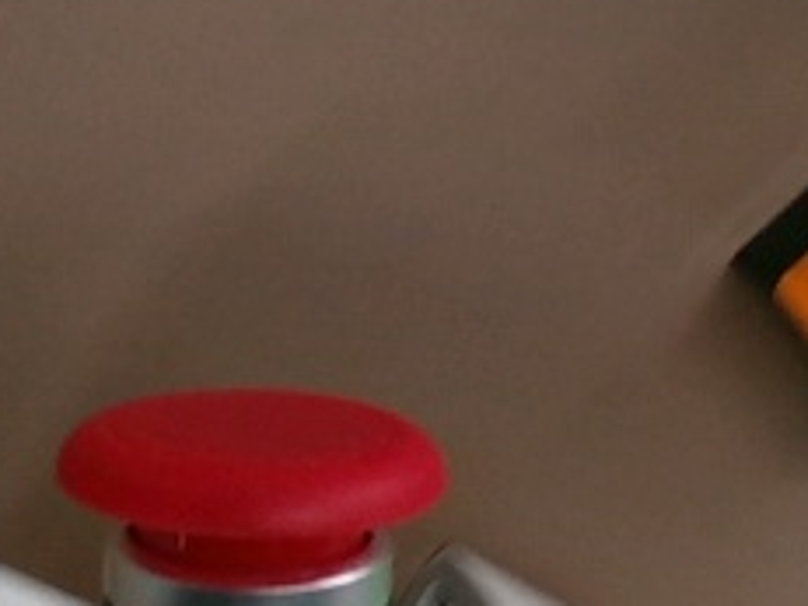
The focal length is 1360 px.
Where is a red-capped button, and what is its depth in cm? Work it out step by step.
Location: (246, 485)
Edge pixels: (64, 488), (442, 488)
Apparent span = 442 − 64 = 378 px
Actual span ≈ 3.8 cm
Depth = focal length × actual span ÷ apparent span = 1360 × 3.8 ÷ 378 = 13.7 cm
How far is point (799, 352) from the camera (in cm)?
47.8
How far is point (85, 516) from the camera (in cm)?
44.1
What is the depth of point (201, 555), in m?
0.134
